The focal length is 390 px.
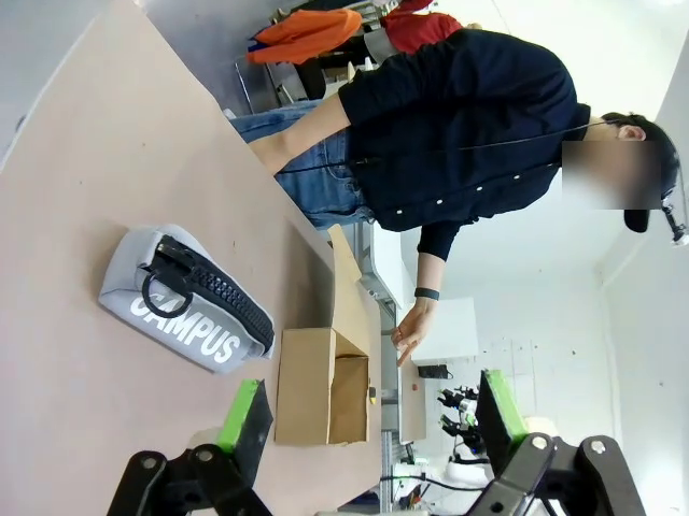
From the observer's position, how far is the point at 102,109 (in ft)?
0.993

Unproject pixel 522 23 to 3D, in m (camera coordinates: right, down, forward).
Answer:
(0.974, -1.325, 1.697)

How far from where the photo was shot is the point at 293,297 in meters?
0.680

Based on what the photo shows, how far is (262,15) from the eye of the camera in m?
2.148

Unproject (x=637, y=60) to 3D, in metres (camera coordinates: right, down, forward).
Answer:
(1.774, -1.234, 1.642)

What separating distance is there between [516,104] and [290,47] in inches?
58.29

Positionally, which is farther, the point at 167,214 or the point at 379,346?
the point at 379,346

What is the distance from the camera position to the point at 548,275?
10.954 feet

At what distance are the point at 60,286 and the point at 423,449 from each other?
10.902 ft

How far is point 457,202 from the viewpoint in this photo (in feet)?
2.658

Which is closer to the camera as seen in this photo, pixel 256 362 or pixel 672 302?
pixel 256 362

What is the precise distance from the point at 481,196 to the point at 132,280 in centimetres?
71.5

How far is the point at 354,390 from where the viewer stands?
2.565ft

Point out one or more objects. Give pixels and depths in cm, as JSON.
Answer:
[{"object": "open cardboard box", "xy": [320, 375], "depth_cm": 57.6}]

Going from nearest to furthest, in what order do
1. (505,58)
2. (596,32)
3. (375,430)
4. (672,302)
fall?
(505,58)
(375,430)
(596,32)
(672,302)

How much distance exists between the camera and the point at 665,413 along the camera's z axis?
1.921 metres

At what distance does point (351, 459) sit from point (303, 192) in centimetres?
64.0

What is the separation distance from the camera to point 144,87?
35.8cm
